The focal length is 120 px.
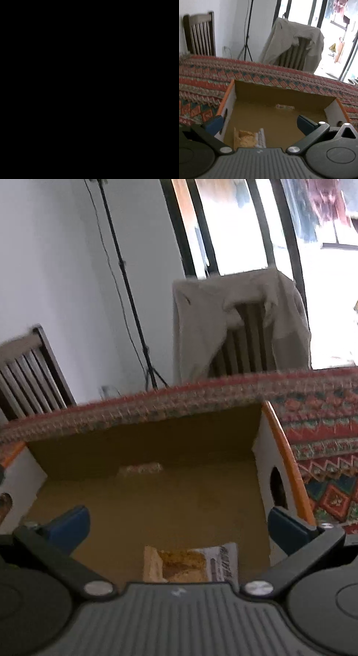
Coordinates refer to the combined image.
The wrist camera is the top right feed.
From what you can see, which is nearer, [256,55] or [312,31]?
[312,31]

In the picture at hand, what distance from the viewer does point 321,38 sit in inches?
36.37

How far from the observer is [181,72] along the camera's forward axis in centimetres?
38.7

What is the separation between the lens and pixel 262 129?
256 mm

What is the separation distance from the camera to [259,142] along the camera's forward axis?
221 mm

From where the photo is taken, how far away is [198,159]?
0.144 ft

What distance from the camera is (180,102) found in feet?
0.903

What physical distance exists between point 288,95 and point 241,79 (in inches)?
7.61

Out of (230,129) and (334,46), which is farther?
(334,46)

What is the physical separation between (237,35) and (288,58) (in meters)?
1.001

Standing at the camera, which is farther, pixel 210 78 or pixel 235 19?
pixel 235 19

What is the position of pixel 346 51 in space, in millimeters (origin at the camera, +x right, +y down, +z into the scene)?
(2456, -1147, 2865)

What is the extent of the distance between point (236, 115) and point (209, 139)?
0.238 meters

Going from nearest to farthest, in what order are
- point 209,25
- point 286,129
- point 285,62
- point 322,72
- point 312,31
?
1. point 286,129
2. point 209,25
3. point 312,31
4. point 285,62
5. point 322,72

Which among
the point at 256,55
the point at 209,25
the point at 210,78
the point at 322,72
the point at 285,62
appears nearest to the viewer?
the point at 210,78

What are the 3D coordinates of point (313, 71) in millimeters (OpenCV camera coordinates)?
(458, -177, 1106)

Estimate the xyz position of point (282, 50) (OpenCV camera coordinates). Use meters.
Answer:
(0.131, -0.361, 1.038)

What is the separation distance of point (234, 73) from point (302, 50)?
31.80 inches

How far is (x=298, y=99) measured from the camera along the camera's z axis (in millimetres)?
339

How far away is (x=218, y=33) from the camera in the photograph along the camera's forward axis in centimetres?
110.8

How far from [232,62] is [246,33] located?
120.3 cm

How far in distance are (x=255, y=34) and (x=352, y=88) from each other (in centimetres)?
148.6

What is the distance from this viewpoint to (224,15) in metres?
1.107
